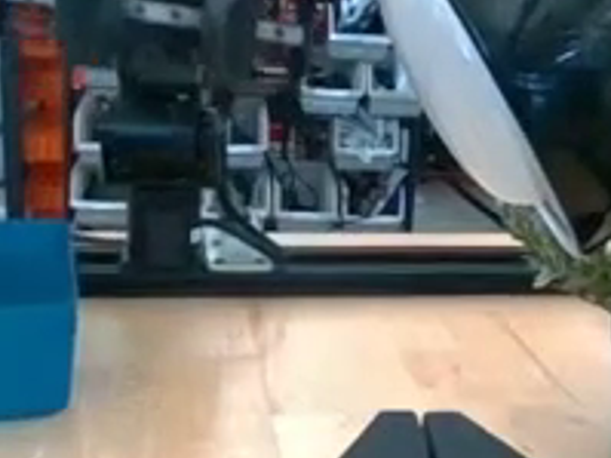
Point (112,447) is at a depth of 0.51 meters.
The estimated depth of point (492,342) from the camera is 0.68 meters.
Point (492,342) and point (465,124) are 0.43 meters apart.
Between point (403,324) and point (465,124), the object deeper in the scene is point (403,324).
